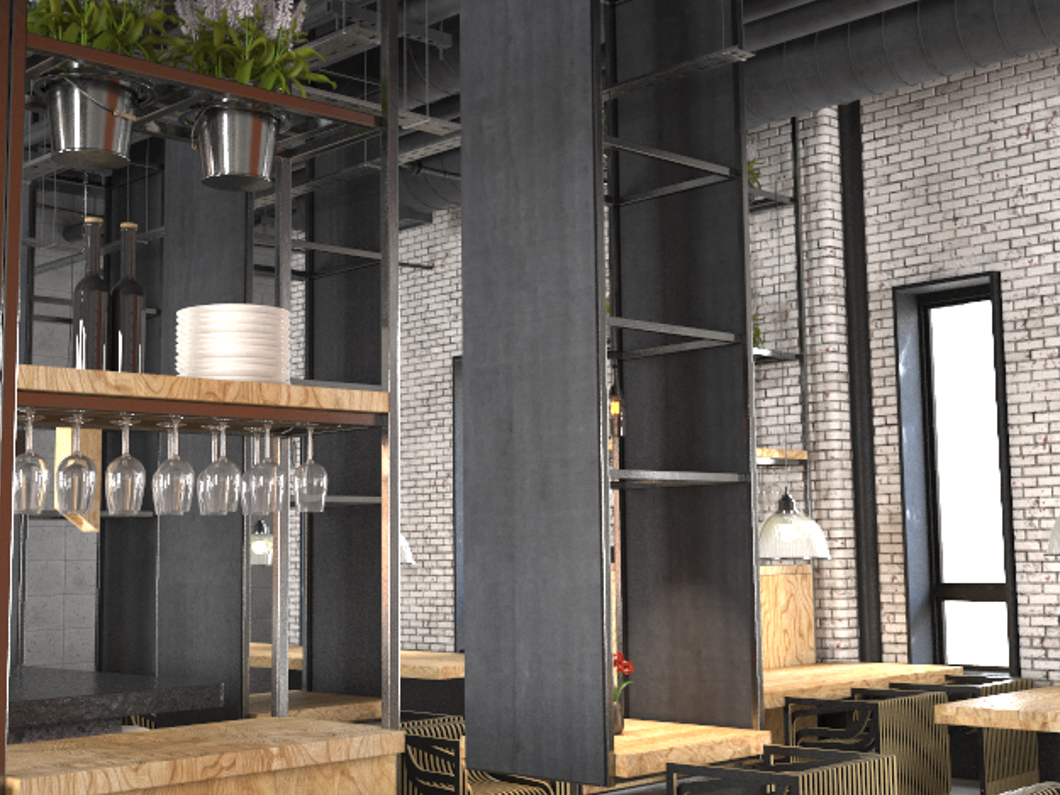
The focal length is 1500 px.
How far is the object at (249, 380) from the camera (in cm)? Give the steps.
Edge pixels: (205, 380), (292, 382)
Real span ≈ 26.1 cm
Apparent span = √((292 - 205)² + (382 - 380)²) = 87 px
Depth = focal length · real span / apparent span = 1500 · 26.1 / 87 = 450.0 cm
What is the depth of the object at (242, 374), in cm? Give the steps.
Edge pixels: (178, 373), (291, 377)
Real span ≈ 33.8 cm
Apparent span = √((291 - 178)² + (377 - 373)²) = 113 px
Depth = focal length · real span / apparent span = 1500 · 33.8 / 113 = 448.7 cm
